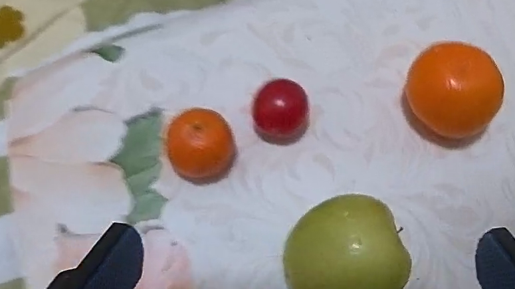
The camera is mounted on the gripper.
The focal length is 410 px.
Operator: If I flick the green apple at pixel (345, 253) sideways toward whichever left-or-right border of the image is farthest, does it go right or left?
Robot: left
Operator: Imagine arms parked at each side of the frame. Which arm, left or right, would need to stretch less to reach the green apple?
Robot: right
